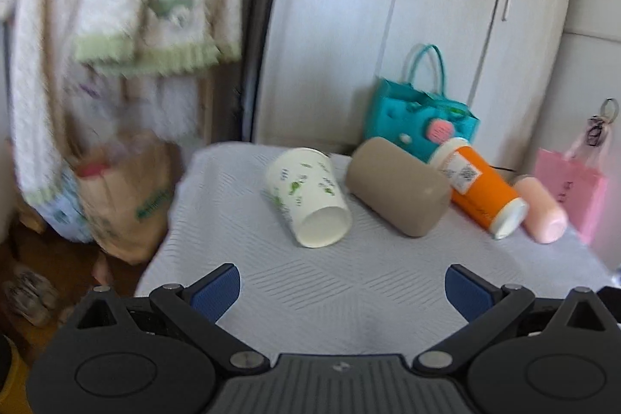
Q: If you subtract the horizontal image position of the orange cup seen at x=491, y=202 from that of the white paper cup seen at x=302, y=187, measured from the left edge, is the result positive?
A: no
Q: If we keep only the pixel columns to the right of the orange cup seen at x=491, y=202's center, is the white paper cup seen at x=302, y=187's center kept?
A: no
